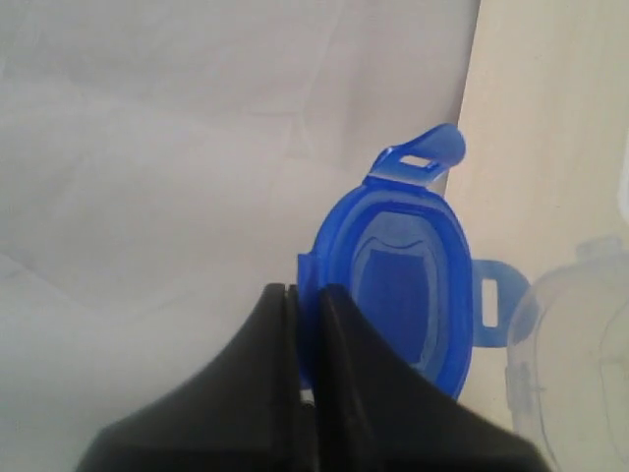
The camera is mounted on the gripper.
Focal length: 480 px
**Question:** Is the spot at pixel (428, 417) nearer the camera than the spot at pixel (143, 353), or is it the reverse?
**Answer:** spot at pixel (428, 417)

**Question:** What depth does the camera see the spot at pixel (35, 38) at, in millimetres? Roughly is fine.
**Answer:** 434

**Question:** How far is the spot at pixel (25, 231) from me, looking through this camera, in millimetres? Roughly is fine.
**Answer:** 431

**Question:** Compute the depth of the spot at pixel (31, 390) in camera coordinates. (Unit: millimetres) Roughly is fine.
**Answer:** 429

**Question:** Please report the distance between the lens and the spot at pixel (208, 138). (Unit: millimetres) Roughly is fine.
**Answer:** 473

